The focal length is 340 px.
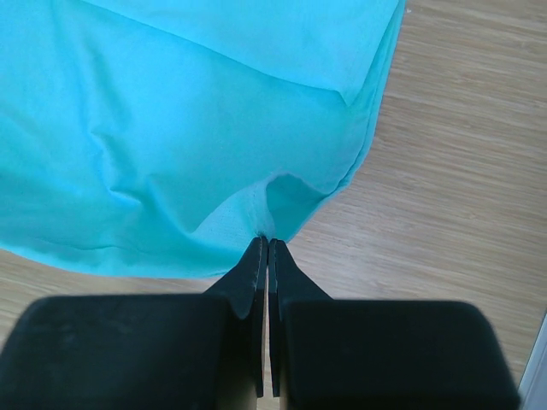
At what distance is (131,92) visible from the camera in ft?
0.959

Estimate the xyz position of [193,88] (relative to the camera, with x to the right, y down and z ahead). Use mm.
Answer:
(-70, -100, 288)

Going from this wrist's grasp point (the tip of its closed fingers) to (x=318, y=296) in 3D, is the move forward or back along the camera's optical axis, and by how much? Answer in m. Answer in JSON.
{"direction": "back", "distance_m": 0.065}

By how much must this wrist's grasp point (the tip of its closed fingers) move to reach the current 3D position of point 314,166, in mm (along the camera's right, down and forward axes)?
(36, -51, 135)

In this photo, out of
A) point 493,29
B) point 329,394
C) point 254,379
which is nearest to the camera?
point 329,394

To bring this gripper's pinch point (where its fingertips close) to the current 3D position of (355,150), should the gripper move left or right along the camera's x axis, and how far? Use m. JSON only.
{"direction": "right", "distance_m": 0.071}

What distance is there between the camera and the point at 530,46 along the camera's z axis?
26.7cm

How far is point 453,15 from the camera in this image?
0.269m

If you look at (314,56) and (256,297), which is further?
(314,56)

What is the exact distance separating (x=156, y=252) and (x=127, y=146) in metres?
0.097

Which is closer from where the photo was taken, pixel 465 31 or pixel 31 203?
pixel 465 31

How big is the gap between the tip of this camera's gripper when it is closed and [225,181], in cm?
15.2

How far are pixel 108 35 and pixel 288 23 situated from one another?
0.516 ft

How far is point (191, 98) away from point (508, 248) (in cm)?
30.5

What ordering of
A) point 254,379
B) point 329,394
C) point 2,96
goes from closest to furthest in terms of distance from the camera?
point 329,394 < point 254,379 < point 2,96

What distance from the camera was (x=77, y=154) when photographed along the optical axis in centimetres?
29.9

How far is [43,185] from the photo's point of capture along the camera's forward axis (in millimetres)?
304

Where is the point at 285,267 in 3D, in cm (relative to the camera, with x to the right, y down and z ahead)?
(0.3, 2.0, 10.4)

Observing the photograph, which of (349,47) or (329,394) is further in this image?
(349,47)

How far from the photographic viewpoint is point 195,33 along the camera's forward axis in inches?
11.04

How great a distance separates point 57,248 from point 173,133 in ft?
0.479

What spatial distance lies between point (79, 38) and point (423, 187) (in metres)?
0.325

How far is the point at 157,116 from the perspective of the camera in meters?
0.292

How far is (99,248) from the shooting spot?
0.294 metres

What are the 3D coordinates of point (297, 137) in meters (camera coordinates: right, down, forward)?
(0.019, -0.057, 0.285)

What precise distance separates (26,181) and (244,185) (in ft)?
0.666

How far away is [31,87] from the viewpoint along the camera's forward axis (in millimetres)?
299
